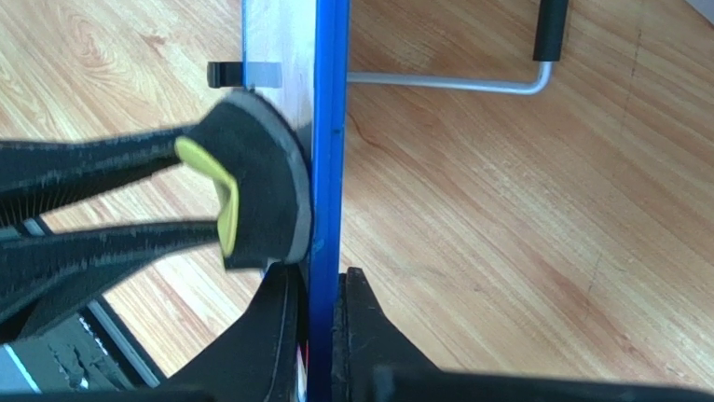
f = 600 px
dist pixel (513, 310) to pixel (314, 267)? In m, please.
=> ~0.185 metres.
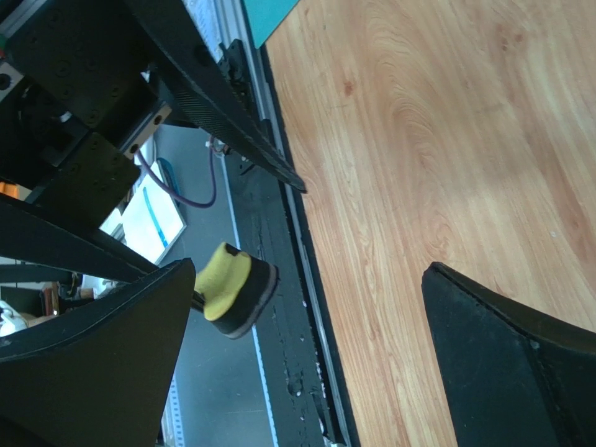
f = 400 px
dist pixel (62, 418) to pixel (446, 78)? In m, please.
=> ~0.354 metres.
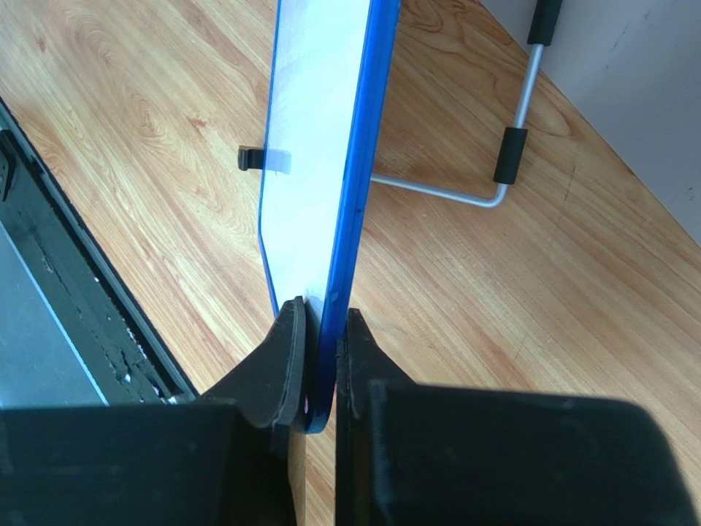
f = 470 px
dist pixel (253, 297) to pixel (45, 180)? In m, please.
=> ~0.350 metres.
